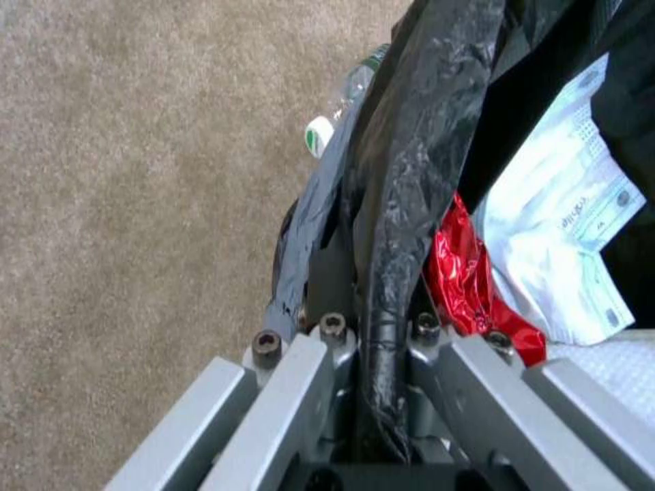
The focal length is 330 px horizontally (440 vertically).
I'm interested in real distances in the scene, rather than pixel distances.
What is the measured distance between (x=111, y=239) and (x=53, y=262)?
0.04 meters

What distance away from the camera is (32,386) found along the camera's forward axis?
241 millimetres

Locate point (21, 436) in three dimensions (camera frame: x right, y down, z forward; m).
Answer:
(-0.216, 0.103, 0.232)

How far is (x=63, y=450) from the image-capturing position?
0.24 metres

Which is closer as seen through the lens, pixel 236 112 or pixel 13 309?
pixel 13 309

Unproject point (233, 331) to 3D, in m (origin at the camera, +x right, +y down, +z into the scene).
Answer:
(-0.088, 0.062, 0.309)

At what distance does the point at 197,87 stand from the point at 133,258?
0.506ft

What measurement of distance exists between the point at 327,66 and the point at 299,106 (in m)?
0.07

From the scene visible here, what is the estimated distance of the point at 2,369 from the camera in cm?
23.7

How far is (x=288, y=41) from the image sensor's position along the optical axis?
0.43 m

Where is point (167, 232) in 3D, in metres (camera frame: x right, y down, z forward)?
(-0.148, -0.007, 0.307)

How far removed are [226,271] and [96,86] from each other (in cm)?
17.9

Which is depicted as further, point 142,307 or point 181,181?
point 181,181

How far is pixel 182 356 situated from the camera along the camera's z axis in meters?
0.29

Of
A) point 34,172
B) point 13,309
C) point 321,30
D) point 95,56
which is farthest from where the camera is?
point 321,30

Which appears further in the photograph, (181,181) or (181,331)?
(181,181)

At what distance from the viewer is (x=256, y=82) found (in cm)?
38.9

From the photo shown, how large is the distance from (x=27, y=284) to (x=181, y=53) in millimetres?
219

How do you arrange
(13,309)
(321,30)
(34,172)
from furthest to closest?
(321,30)
(34,172)
(13,309)

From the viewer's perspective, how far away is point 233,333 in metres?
0.31

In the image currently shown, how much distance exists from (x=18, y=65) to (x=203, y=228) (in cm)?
18.8

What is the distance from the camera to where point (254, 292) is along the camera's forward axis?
0.33 metres

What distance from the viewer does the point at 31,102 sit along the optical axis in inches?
11.30
